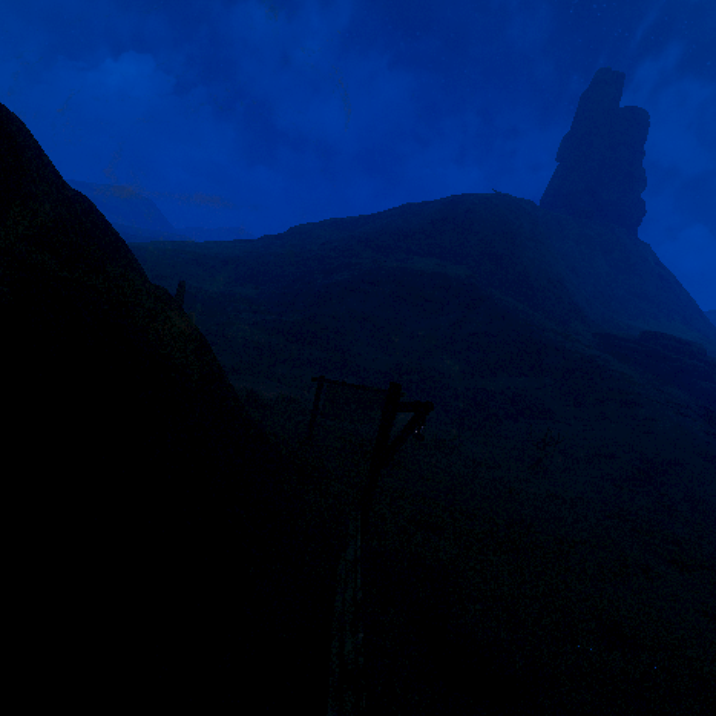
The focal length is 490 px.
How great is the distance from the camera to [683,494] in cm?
2114

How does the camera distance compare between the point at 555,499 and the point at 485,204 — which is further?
the point at 485,204

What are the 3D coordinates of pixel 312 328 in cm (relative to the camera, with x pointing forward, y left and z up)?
(3602, 343, 214)

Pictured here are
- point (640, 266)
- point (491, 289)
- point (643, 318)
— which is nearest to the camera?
point (491, 289)

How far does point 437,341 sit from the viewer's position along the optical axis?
1524 inches

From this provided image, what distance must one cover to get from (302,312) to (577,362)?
2040 centimetres

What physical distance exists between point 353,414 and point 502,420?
15.2 metres

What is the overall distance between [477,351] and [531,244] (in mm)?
25320

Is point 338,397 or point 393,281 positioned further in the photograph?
point 393,281

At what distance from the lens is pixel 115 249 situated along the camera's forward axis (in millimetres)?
14371

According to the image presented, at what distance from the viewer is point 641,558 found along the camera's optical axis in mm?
12629

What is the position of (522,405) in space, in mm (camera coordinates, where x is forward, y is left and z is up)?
(30265, -9850, -2886)

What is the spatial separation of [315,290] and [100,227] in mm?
27654

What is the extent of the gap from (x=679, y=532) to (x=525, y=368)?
19.1m

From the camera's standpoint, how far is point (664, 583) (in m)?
11.2

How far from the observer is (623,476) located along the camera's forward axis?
2232 cm

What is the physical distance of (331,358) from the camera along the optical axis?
107ft

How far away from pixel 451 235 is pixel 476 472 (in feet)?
134

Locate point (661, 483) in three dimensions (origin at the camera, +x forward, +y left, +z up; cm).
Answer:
(2199, -1311, -546)

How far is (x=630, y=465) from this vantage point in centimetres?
2378

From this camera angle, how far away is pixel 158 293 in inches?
402

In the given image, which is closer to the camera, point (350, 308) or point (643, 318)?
point (350, 308)

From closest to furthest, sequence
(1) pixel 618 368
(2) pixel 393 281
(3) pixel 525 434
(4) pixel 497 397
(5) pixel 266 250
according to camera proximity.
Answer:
(3) pixel 525 434
(4) pixel 497 397
(1) pixel 618 368
(2) pixel 393 281
(5) pixel 266 250
